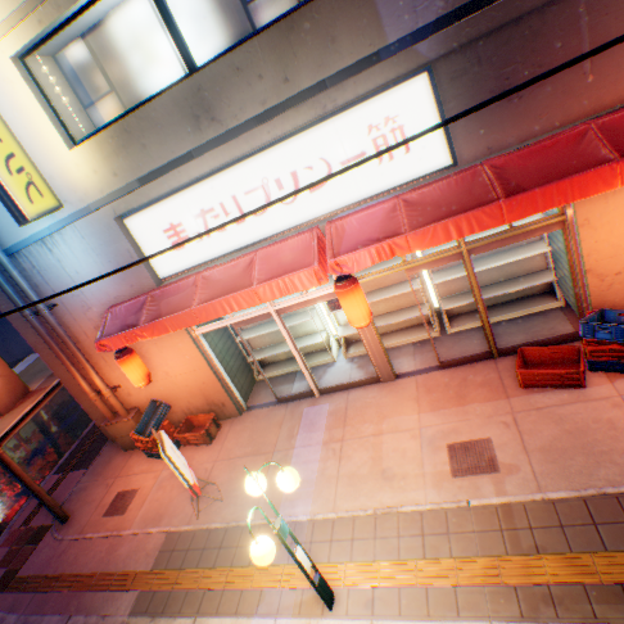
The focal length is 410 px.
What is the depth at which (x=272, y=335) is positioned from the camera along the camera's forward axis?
1101 centimetres

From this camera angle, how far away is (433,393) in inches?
320

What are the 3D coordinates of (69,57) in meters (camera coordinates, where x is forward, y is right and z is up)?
(7.37, -4.57, 4.81)

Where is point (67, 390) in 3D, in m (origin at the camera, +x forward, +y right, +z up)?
(17.31, -10.69, -3.42)

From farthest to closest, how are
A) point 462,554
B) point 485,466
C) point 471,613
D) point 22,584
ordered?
point 22,584, point 485,466, point 462,554, point 471,613

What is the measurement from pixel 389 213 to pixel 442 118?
1585mm

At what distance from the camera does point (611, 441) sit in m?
6.01

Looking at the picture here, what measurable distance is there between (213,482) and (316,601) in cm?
346

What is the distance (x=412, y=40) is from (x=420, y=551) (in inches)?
275

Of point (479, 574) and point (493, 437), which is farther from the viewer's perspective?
point (493, 437)

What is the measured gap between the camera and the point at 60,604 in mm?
7350

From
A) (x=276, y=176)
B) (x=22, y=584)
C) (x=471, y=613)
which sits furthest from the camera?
(x=22, y=584)

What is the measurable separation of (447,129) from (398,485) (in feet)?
18.5

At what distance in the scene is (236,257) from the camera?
785 centimetres

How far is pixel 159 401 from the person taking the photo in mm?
10138

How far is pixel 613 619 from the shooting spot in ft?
14.6

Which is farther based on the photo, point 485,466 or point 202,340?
point 202,340

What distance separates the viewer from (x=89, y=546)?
8.33 meters

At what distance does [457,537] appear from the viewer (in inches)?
224

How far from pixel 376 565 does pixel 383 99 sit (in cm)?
676

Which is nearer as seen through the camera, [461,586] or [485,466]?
[461,586]

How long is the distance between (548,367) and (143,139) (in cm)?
814

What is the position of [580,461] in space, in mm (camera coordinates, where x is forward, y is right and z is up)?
(5925, 3664, -2040)
